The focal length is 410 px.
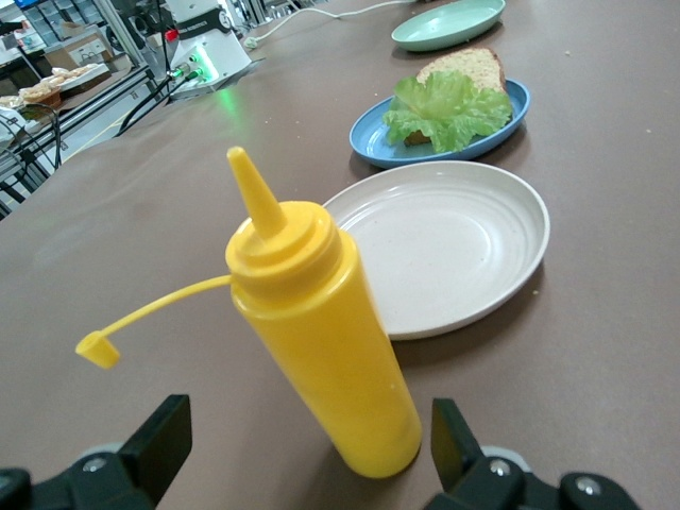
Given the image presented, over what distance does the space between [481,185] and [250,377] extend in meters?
0.242

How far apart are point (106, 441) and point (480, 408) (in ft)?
0.840

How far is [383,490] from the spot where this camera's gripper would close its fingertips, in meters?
0.081

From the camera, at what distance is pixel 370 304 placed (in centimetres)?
15.3

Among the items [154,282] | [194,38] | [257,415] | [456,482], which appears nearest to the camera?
[456,482]

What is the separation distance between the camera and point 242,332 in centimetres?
32.9

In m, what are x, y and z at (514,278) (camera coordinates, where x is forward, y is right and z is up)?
(0.266, 0.112, -0.014)

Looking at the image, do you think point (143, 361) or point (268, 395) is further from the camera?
point (143, 361)

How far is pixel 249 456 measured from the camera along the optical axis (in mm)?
247

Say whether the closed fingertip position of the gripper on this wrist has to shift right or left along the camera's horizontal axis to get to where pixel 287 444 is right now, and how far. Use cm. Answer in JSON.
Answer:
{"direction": "left", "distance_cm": 2.2}

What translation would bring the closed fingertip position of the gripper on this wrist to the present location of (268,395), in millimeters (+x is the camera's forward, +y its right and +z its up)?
(112, -39, -34)

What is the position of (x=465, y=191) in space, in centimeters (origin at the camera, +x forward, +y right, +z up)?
(35.6, 10.7, 5.6)

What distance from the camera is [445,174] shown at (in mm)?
373

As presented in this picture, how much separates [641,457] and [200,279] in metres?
0.358

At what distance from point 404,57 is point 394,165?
1.339 ft

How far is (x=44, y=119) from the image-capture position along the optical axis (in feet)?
4.814

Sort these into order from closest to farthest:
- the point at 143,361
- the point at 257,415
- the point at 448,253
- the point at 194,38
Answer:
the point at 257,415
the point at 448,253
the point at 143,361
the point at 194,38

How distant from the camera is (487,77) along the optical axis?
457 millimetres

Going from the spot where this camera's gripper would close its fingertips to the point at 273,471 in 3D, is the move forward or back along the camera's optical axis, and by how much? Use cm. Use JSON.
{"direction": "forward", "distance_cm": 7.1}

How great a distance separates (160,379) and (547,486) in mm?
291

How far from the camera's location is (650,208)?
0.963ft

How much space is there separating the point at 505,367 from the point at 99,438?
28.4 cm

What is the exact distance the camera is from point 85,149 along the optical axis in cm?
94.0

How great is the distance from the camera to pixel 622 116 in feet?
1.281

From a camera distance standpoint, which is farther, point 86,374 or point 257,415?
point 86,374

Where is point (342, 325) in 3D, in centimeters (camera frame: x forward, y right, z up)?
(14.0, 0.0, -2.3)

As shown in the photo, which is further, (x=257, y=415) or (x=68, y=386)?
(x=68, y=386)
